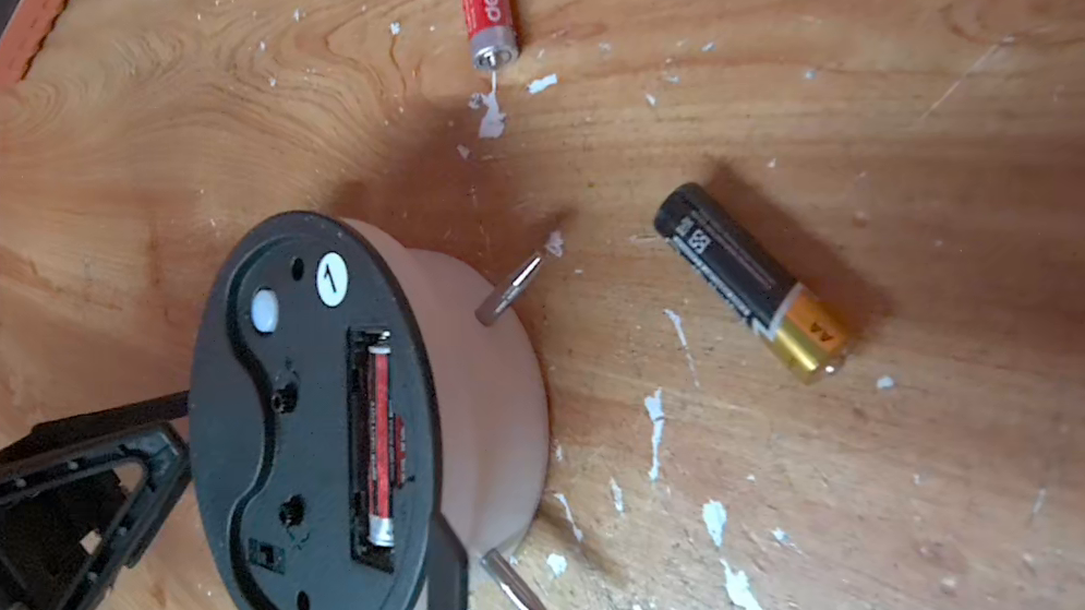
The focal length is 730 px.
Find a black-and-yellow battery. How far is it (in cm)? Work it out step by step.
Position in the image: (783, 312)
Endpoints: (668, 197), (837, 366)
Size in pixels = √((837 - 668)² + (366 - 197)²) = 239 px
Actual size ≈ 4.9 cm
Distance = focal length × actual size / size in pixels = 730 × 4.9 / 239 = 15.0 cm
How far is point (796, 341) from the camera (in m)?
0.15
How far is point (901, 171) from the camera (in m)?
0.15
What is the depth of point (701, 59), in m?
0.18
